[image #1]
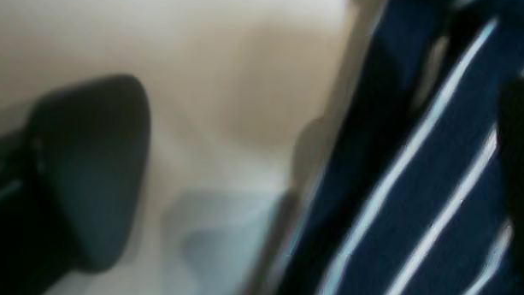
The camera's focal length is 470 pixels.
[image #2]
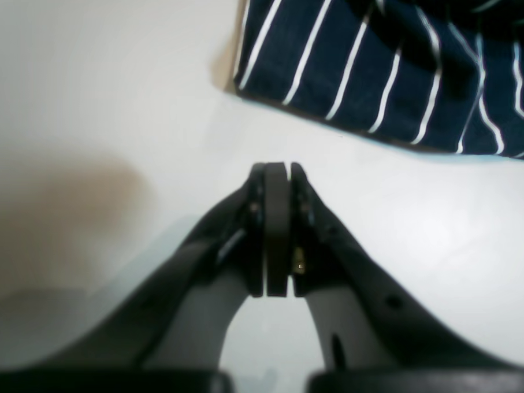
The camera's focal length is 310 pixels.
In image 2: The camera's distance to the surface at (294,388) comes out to seventeen centimetres.
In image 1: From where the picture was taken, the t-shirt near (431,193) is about eleven centimetres away.
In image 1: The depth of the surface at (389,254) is twelve centimetres.
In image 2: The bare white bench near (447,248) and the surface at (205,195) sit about fifteen centimetres from each other.
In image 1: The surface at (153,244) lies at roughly thirteen centimetres from the camera.
